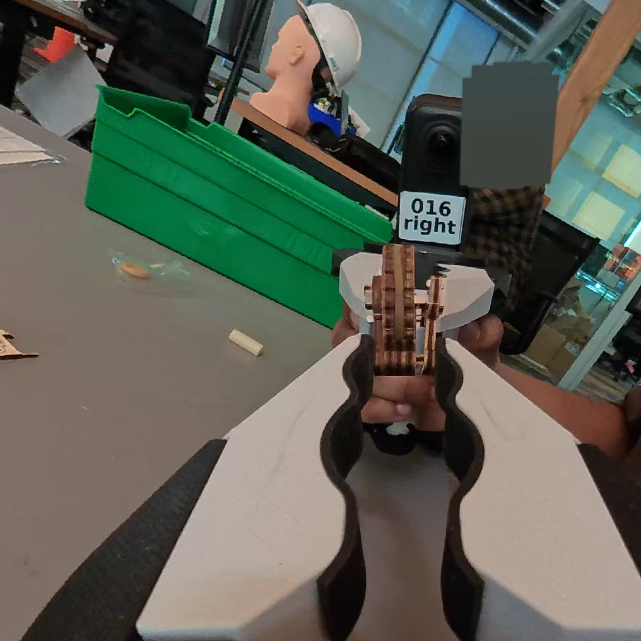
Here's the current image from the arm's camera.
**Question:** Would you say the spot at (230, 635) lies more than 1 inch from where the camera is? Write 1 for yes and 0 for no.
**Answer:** 1

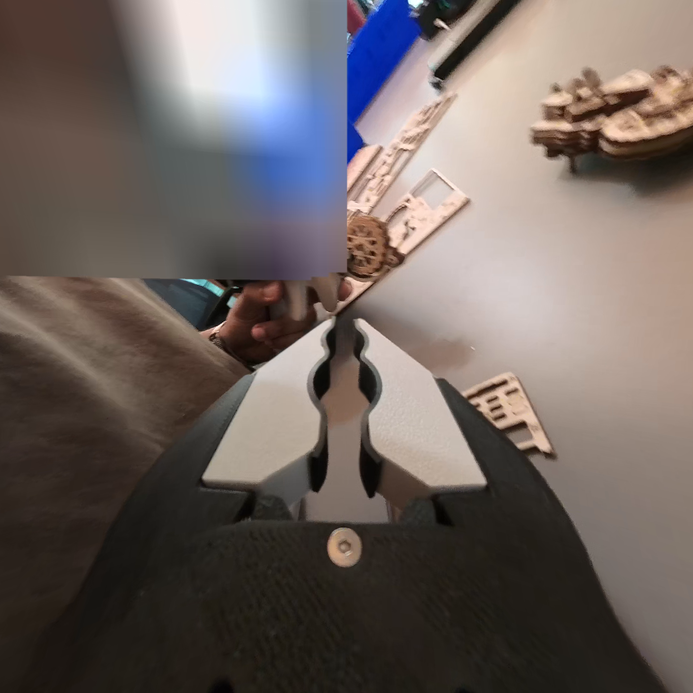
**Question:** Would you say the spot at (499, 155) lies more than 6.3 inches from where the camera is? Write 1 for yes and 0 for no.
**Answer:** 1

